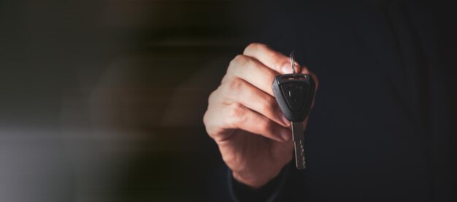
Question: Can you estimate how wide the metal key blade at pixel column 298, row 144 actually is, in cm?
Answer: 0.8 cm

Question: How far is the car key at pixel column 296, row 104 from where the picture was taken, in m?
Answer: 0.492 m

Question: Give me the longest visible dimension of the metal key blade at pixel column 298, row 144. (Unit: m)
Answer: 0.040 m

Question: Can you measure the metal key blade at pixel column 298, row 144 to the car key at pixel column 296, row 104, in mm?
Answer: 36 mm

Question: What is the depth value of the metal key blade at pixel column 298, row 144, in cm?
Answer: 50.5 cm

